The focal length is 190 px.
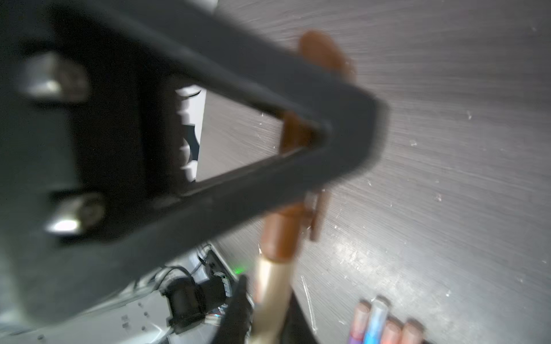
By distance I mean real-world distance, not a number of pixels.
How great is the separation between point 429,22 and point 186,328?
540 mm

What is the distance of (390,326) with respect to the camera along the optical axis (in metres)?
0.209

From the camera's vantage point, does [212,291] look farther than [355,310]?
Yes

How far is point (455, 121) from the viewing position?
0.572ft

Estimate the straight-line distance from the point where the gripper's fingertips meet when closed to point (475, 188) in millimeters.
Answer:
196

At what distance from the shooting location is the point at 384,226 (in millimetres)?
218

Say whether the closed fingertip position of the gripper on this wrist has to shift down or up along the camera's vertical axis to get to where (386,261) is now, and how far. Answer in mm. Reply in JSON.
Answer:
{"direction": "down", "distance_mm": 42}

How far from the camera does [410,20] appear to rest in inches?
7.74

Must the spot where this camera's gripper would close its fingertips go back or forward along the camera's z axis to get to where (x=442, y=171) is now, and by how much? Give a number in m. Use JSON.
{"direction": "forward", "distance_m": 0.086}

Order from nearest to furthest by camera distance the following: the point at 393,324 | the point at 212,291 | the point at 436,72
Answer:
the point at 436,72
the point at 393,324
the point at 212,291

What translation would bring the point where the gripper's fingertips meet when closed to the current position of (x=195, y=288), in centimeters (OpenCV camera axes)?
(-15.5, 17.9, 31.8)

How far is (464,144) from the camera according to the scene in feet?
0.558

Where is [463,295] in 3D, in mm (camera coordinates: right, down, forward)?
(176, 102, 172)

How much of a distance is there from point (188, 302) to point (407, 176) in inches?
16.75

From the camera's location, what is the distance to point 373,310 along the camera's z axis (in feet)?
0.743

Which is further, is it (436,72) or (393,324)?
(393,324)

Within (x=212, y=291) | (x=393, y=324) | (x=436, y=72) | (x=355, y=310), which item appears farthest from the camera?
(x=212, y=291)

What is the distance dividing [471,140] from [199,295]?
480 millimetres

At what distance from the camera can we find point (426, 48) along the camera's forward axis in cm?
18.8

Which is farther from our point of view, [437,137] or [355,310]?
[355,310]

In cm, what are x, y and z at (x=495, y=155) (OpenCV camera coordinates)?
(18.7, -1.4, 15.7)

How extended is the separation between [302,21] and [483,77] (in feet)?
0.764

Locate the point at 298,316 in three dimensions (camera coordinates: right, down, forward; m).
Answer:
(0.011, 0.045, 0.064)

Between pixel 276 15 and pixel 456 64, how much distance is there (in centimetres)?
27.8

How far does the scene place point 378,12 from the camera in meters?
0.218

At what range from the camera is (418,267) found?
0.196 meters

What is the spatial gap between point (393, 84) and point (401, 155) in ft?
0.238
